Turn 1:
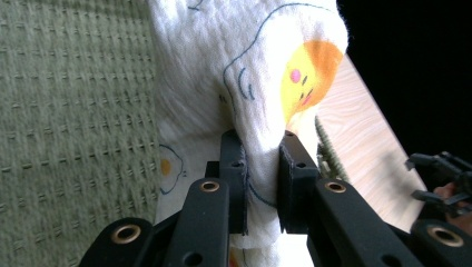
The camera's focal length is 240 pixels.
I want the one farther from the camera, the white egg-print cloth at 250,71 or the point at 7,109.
The point at 7,109
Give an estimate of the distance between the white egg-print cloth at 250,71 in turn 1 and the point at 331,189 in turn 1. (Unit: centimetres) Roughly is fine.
5 centimeters
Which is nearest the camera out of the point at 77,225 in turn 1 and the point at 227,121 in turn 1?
The point at 227,121 in turn 1
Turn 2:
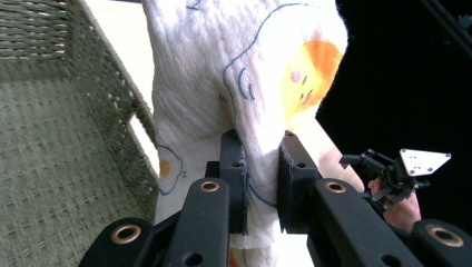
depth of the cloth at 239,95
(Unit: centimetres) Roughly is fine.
9 centimeters
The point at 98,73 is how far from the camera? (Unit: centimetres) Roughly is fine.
26 centimeters
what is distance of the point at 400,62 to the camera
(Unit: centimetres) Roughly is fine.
102 centimeters
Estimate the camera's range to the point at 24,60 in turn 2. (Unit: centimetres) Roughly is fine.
29 centimeters
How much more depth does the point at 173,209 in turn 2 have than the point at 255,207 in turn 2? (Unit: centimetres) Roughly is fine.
3 centimeters
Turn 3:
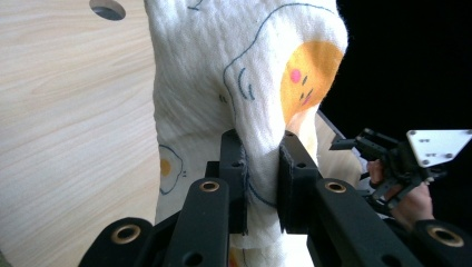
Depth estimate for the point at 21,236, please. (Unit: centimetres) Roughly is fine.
21 centimeters
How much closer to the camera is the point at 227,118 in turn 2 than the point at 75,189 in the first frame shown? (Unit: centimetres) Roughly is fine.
8 centimeters
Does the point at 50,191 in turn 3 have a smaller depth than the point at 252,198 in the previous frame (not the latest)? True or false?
False
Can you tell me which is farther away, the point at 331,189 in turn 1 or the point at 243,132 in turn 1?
The point at 243,132 in turn 1
